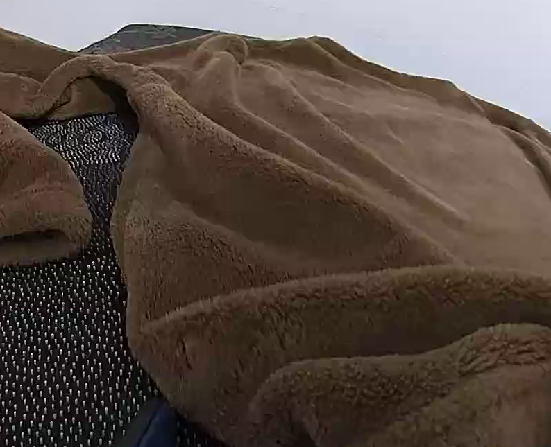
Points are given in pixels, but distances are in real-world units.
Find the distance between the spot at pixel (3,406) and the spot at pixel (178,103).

174 millimeters

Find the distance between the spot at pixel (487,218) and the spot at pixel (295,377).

215 millimeters

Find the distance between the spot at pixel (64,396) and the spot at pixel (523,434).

127 millimeters

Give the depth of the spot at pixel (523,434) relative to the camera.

66 millimeters

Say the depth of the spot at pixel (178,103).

227 millimeters

